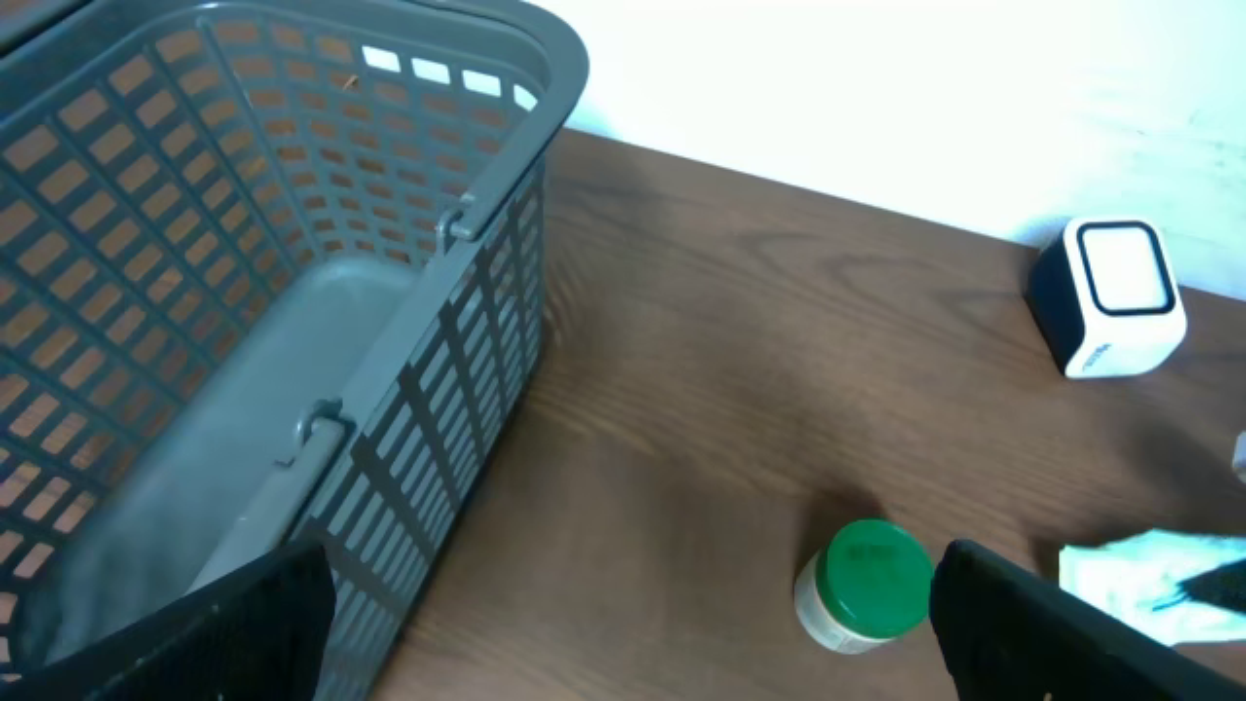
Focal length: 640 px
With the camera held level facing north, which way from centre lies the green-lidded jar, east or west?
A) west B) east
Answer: B)
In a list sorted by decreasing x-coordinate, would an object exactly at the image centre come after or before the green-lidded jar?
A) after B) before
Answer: A)
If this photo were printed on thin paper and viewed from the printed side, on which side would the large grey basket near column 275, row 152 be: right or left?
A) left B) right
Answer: A)
